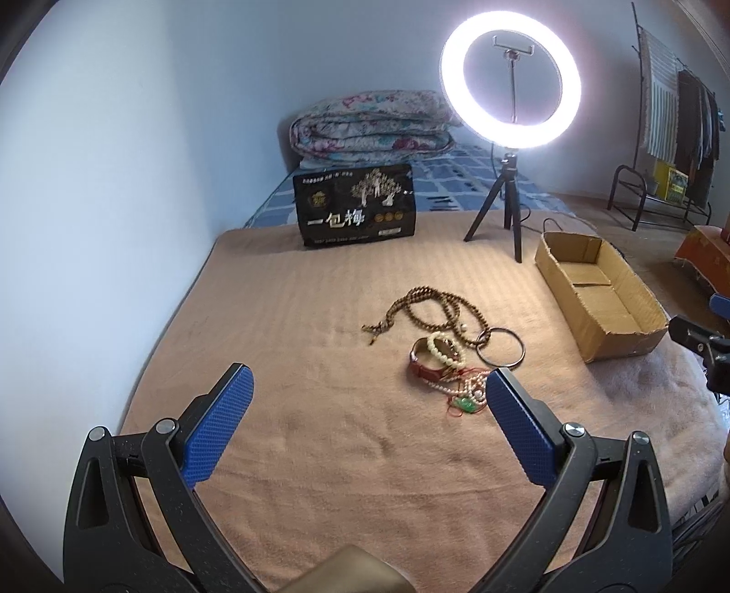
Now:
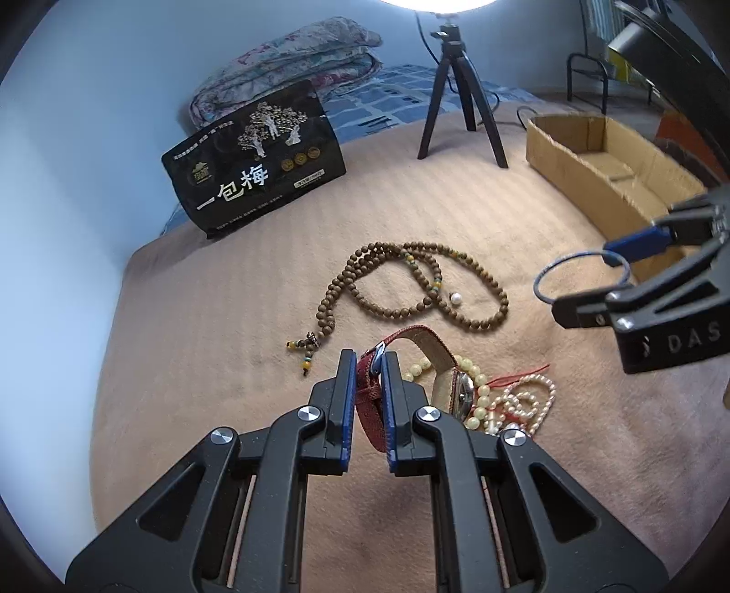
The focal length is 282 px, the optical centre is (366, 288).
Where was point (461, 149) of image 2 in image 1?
[493, 242]
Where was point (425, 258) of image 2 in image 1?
[453, 303]
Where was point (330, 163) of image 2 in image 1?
[406, 226]
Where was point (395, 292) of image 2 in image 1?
[432, 315]
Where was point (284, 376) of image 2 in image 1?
[357, 342]
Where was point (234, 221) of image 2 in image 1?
[329, 241]
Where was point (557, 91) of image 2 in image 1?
[600, 198]
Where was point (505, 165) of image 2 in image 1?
[519, 260]
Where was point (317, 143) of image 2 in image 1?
[402, 210]
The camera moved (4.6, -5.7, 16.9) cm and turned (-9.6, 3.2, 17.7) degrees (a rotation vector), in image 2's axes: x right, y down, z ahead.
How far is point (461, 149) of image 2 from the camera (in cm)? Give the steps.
In image 1: (493, 242)
Lens distortion: too large to triangulate
Estimated depth ≈ 36.1 cm
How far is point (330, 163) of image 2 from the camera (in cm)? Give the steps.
In image 1: (406, 226)
Lens distortion: too large to triangulate
Estimated depth ≈ 37.1 cm
